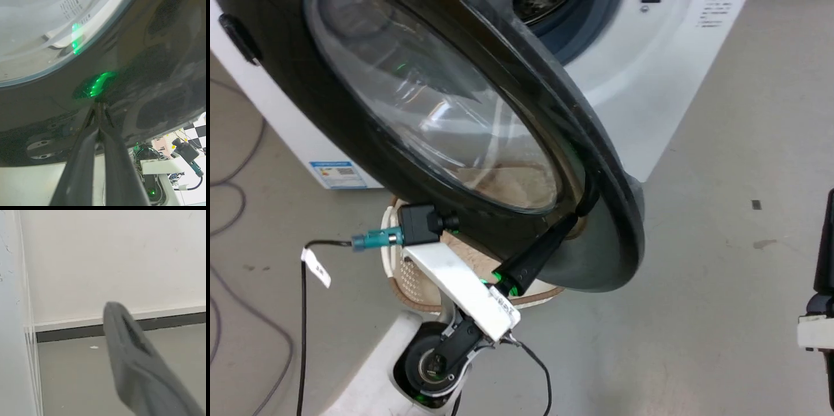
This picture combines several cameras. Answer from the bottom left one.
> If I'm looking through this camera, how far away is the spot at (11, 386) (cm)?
42.3 cm, roughly.
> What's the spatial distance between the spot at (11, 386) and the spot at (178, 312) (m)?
Best guess: 0.697 m.
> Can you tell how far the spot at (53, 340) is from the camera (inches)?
That's 39.0 in.
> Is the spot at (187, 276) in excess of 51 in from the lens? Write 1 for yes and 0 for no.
0
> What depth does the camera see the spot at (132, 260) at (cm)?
89.7 cm or so.
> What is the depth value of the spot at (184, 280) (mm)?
Roughly 969 mm.
